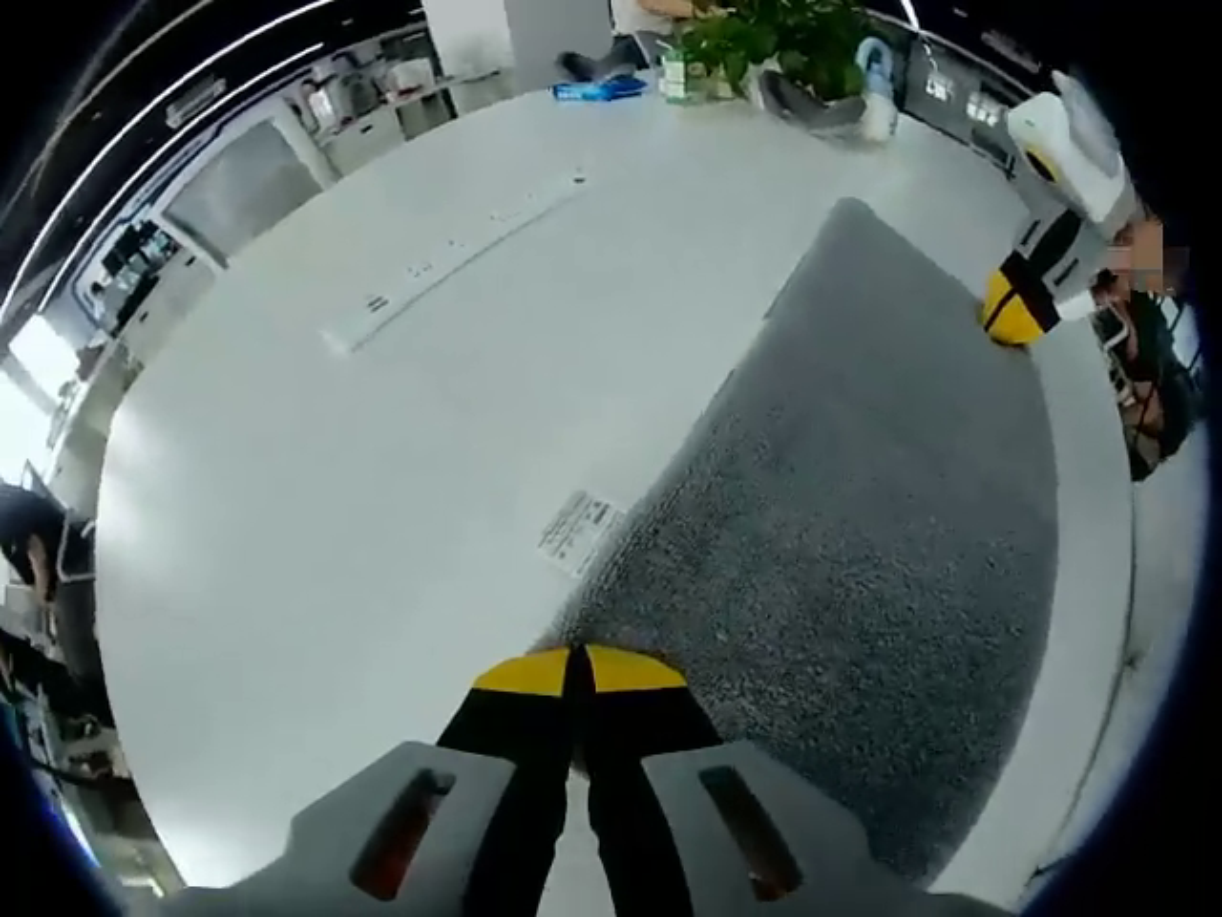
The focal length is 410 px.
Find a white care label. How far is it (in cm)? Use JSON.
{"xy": [579, 533], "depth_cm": 14.7}
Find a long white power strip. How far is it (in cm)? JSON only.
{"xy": [363, 316], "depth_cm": 23.6}
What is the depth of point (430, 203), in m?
0.321
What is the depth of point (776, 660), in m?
0.105
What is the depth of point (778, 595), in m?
0.114
